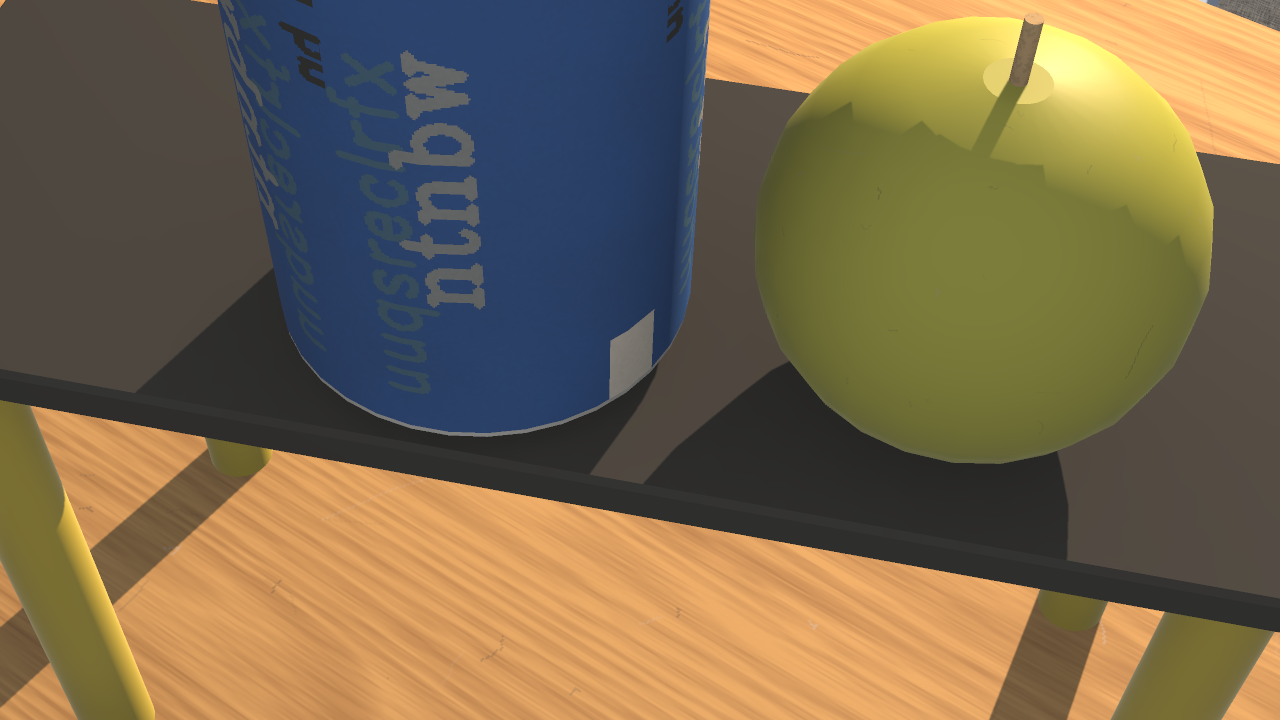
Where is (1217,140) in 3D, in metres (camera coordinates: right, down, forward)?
(0.177, -0.067, 0.504)

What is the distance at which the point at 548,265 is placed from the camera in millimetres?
221

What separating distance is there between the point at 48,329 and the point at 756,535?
11.7cm

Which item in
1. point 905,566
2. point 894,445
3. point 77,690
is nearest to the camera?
point 894,445

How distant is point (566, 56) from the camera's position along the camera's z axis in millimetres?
195

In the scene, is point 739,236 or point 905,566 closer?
point 739,236

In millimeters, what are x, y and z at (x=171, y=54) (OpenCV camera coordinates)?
(-88, -57, 308)

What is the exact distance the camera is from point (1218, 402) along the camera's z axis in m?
0.259

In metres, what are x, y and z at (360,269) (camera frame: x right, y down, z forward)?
(-0.038, -0.012, 0.223)

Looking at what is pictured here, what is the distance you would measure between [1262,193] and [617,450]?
128 millimetres

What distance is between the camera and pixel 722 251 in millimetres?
278

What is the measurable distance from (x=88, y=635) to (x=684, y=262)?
15.8 cm

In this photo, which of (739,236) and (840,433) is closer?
(840,433)

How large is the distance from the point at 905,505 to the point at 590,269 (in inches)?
2.39

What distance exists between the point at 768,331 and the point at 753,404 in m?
0.016

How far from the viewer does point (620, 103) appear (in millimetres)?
206

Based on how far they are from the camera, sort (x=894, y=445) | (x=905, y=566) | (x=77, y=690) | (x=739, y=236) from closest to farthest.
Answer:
1. (x=894, y=445)
2. (x=739, y=236)
3. (x=77, y=690)
4. (x=905, y=566)

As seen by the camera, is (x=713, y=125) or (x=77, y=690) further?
(x=77, y=690)

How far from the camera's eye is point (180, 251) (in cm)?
27.5

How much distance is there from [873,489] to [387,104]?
0.096 metres

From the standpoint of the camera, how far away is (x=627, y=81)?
8.05 inches

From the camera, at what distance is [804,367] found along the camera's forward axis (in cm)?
23.2

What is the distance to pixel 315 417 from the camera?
9.95 inches
